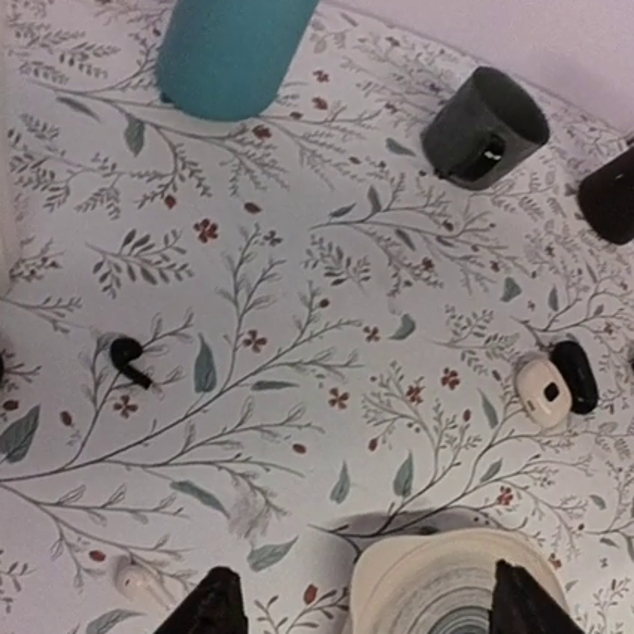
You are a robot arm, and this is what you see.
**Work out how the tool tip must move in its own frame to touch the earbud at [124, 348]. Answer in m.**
0.130m to the left, 0.027m down, 0.159m forward

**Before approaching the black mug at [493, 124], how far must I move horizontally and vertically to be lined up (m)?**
0.100m to the right, 0.076m up

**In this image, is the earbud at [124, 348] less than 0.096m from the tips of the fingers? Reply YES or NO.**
NO

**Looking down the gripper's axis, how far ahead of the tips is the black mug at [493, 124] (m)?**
0.353m

